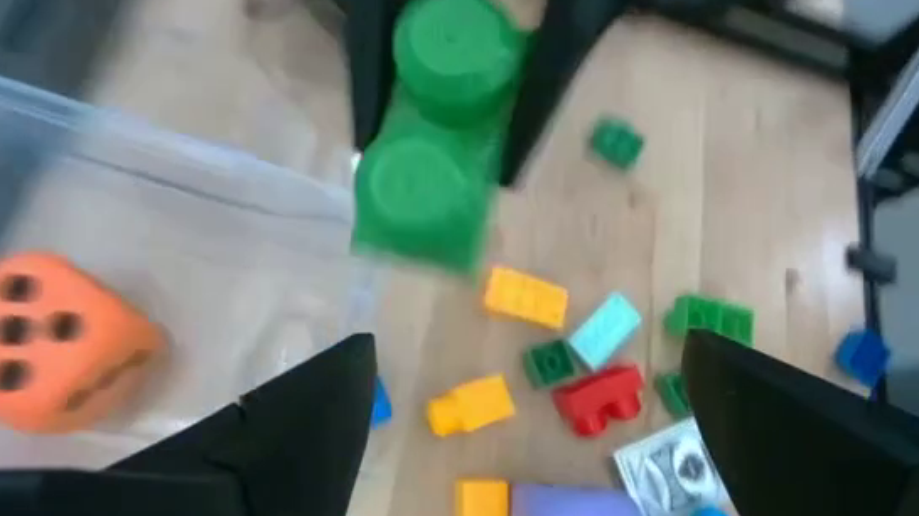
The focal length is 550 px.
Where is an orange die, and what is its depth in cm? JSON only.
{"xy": [42, 341], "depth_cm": 28.5}
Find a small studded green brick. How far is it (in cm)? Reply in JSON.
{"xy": [548, 360], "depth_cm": 42.3}
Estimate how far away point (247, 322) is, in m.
0.393
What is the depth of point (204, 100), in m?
0.435
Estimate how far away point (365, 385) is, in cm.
9.9
